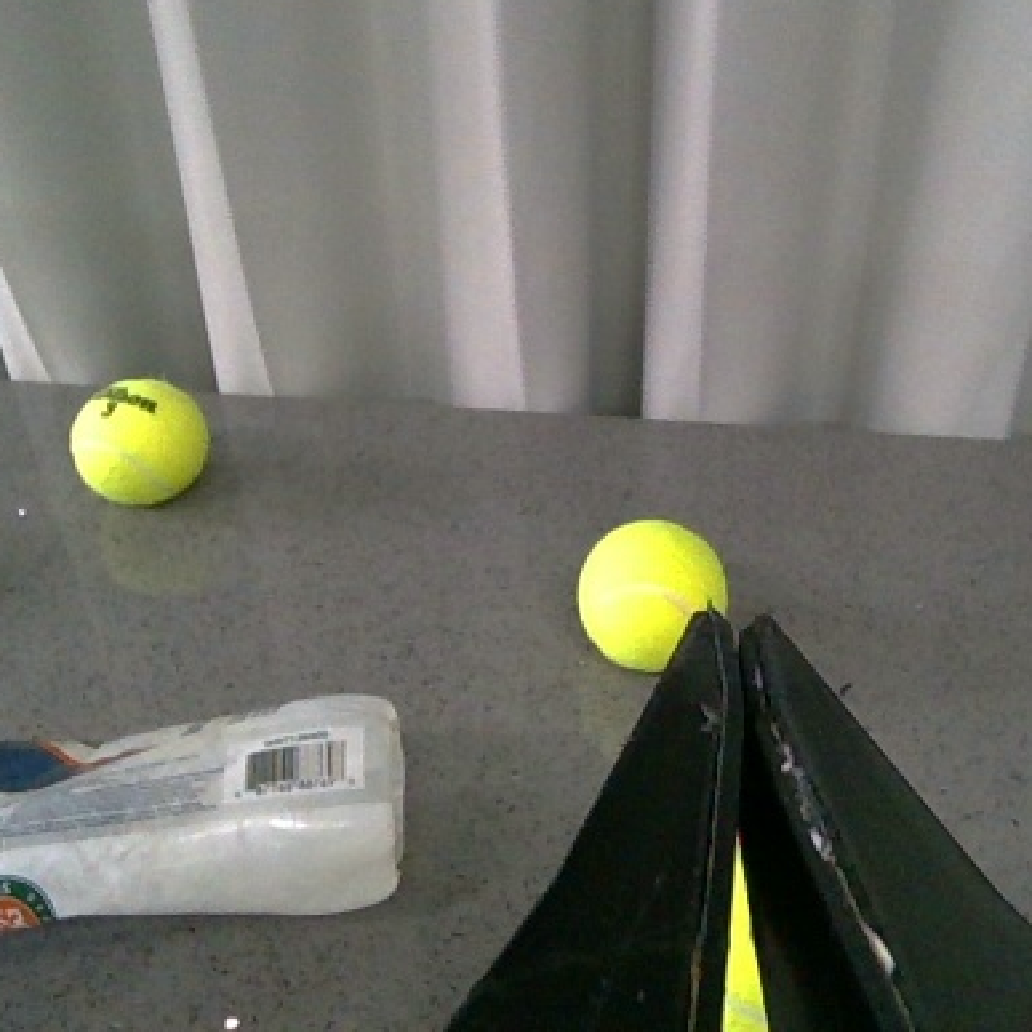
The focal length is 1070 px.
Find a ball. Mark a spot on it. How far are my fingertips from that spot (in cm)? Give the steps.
Where the fingertips would meet: pixel (705, 643), depth ~ 10.0 cm
Ball: pixel (137, 433), depth ~ 56.2 cm
Ahead = object depth - fingertip depth = 56.2 - 10.0 = 46.2 cm
Right of the fingertips ~ -26.6 cm
Down from the fingertips ~ -0.7 cm
Distance = sqrt(ahead**2 + right**2 + down**2) = sqrt(46.2**2 + (-26.6)**2 + (-0.7)**2) = 53.3 cm
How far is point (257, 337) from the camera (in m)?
0.671
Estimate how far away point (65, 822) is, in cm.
33.0
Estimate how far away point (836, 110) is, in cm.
60.1
